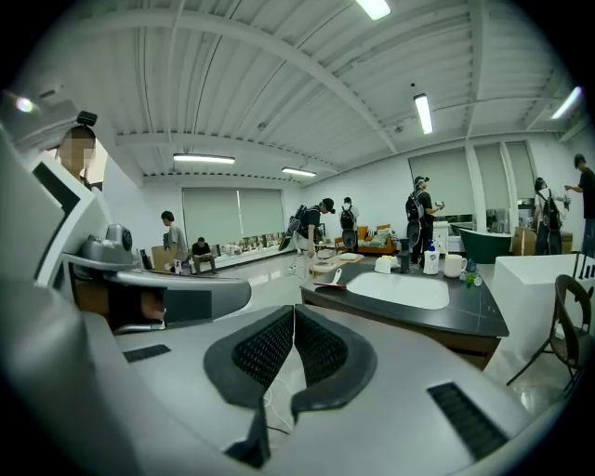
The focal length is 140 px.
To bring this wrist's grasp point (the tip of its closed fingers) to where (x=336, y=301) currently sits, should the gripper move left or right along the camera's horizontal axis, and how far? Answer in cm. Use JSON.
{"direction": "right", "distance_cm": 16.7}

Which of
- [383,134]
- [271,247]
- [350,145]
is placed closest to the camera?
[383,134]

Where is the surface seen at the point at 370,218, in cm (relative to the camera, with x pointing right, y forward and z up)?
(228.1, 395.7, 53.7)

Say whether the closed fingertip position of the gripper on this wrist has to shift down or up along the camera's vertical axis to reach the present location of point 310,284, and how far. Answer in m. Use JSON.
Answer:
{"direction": "down", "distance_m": 0.199}

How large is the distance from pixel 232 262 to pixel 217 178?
2.710m

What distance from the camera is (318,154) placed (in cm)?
347.5

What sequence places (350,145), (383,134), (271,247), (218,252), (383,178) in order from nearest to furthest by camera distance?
(383,134)
(350,145)
(383,178)
(218,252)
(271,247)

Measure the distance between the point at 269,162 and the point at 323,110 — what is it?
2.177 meters

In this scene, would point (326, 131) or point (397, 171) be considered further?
point (397, 171)

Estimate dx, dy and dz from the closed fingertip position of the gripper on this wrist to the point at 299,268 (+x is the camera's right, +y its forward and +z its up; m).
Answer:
(0.112, 3.311, -0.756)

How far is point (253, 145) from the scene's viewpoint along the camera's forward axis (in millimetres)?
2545

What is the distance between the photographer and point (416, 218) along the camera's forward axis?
1.973 meters

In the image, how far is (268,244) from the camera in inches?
203.75

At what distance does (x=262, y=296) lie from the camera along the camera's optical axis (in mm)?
2162

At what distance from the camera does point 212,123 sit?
1.717 m

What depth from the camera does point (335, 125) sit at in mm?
2252

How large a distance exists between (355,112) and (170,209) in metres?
4.947

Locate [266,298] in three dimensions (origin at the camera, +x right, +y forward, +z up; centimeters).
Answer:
(-45.3, 204.4, -98.3)

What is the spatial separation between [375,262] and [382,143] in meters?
2.987

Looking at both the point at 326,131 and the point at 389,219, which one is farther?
the point at 389,219

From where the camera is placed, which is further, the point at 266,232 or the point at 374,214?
the point at 266,232

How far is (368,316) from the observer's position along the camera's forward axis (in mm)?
407

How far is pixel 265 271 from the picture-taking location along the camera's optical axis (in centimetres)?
343.8

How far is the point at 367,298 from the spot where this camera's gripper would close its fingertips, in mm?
512

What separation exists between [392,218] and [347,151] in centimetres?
223.0

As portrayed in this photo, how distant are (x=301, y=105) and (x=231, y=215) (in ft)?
12.184

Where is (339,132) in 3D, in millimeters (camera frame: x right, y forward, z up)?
(928, 2483, 2166)
